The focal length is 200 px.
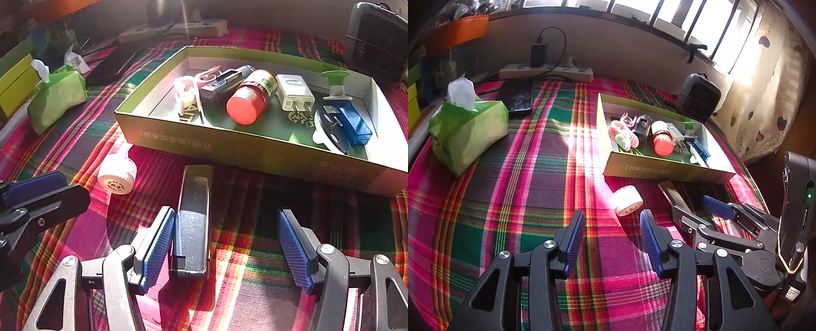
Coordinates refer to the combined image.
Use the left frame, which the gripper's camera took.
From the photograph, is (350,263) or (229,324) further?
(229,324)

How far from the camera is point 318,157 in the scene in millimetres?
108

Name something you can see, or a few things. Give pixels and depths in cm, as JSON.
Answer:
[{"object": "stapler", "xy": [192, 221], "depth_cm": 11.2}]

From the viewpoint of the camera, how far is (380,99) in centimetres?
14.3

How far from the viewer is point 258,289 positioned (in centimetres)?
9.5

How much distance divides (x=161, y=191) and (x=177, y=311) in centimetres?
8.3

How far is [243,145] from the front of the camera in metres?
0.124

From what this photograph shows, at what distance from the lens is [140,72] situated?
0.845ft

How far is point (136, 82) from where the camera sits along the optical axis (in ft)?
0.793

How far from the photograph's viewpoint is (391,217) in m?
0.100

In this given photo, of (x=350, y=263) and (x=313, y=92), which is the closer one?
(x=350, y=263)

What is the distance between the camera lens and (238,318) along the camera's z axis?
0.086 metres

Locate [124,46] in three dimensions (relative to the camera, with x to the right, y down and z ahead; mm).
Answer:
(-173, -246, 343)

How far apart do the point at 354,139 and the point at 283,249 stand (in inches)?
4.68

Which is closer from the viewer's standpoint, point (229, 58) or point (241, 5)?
point (229, 58)

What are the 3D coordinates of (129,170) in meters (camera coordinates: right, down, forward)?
(-0.052, 0.003, 0.133)

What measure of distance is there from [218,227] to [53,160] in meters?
0.191

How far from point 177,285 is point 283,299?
61mm
